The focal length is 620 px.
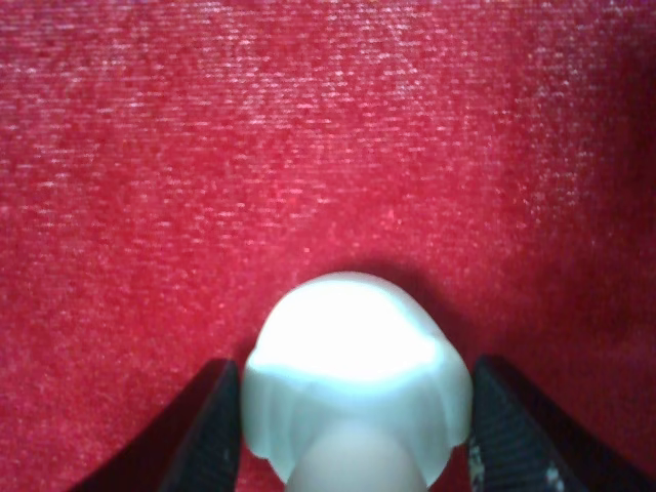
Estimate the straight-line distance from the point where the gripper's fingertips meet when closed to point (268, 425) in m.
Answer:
0.02

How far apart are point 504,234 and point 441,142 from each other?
2.3 centimetres

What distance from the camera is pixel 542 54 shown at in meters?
0.11

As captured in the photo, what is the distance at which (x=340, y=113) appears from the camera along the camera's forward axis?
11.7 centimetres

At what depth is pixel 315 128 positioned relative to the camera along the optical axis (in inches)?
4.65

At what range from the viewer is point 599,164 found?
11.8 centimetres

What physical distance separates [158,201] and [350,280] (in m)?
0.04

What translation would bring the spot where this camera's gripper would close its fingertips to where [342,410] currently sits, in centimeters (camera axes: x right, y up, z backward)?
(-0.2, 0.4, 2.1)

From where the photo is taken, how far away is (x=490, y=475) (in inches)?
4.28

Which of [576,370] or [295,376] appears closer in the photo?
[295,376]

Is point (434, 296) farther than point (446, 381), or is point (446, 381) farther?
point (434, 296)

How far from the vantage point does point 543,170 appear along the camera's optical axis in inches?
4.69

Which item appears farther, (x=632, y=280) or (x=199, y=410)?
(x=632, y=280)

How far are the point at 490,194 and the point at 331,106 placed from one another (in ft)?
0.12

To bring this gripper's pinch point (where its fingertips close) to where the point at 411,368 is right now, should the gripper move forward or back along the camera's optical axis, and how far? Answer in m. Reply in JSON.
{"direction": "back", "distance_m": 0.019}

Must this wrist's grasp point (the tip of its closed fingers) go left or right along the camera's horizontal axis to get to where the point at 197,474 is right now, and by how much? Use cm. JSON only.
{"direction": "left", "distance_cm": 2.3}

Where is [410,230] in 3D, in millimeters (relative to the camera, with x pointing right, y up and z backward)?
(15, 4, -124)

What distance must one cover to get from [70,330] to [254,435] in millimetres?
51

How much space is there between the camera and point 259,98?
0.12 m

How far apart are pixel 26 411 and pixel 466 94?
4.68 inches

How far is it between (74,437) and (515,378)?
10.1 centimetres

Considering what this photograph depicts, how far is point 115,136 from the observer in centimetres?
11.9

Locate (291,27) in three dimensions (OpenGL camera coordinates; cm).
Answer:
(-0.7, 4.0, -11.1)

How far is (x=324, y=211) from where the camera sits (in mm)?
123

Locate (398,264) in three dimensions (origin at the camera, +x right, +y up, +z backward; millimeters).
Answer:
(13, -3, -127)
